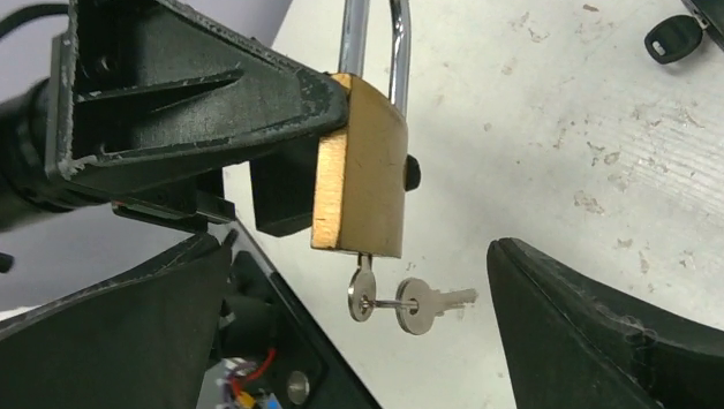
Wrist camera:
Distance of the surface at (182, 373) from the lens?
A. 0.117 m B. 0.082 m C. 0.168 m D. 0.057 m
A

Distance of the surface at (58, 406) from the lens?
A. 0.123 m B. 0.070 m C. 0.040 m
B

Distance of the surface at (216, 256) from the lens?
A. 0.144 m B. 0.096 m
A

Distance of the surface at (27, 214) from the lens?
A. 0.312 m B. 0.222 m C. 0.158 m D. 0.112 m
B

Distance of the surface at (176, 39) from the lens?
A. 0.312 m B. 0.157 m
B

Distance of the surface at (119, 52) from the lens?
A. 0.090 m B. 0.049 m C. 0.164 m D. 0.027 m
C

